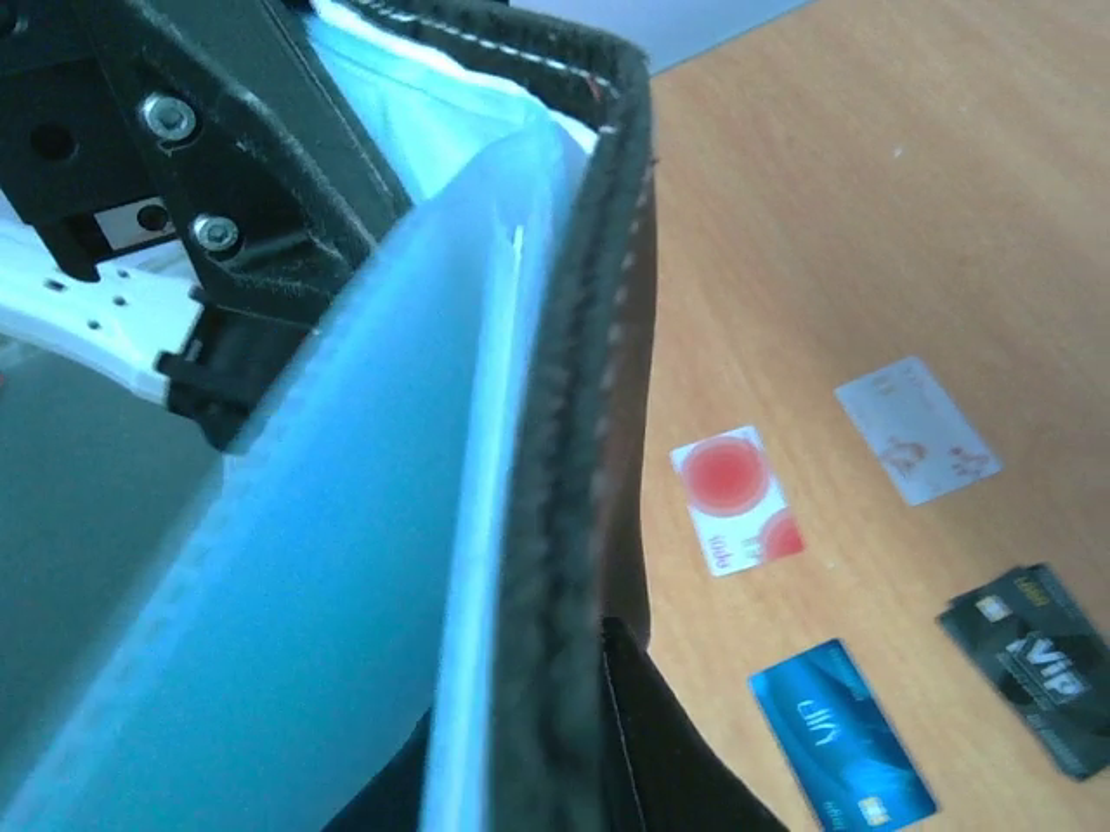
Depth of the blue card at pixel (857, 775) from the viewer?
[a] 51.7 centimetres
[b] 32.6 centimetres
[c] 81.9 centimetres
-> b
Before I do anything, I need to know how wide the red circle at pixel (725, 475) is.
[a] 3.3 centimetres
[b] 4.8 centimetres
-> b
